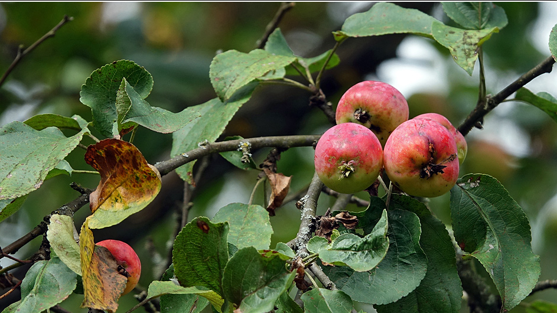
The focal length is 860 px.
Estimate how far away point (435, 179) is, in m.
0.457
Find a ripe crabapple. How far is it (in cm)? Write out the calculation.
Position in the image: (422, 158)
Edges: (401, 123), (443, 194)
Apparent size = sqrt((443 - 401)**2 + (194 - 123)**2) = 82 px
Physical size ~ 4.3 cm
Distance from the camera = focal length * physical size / apparent size = 860 * 4.3 / 82 = 45.1 cm
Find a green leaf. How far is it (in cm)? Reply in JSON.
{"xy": [433, 290], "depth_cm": 48.7}
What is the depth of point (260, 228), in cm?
49.3
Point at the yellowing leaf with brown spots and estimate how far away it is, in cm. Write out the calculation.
Position in the image: (98, 273)
Edges: (85, 219), (110, 311)
Apparent size = sqrt((110 - 85)**2 + (311 - 219)**2) = 95 px
Physical size ~ 4.7 cm
Distance from the camera = focal length * physical size / apparent size = 860 * 4.7 / 95 = 42.5 cm
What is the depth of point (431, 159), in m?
0.451
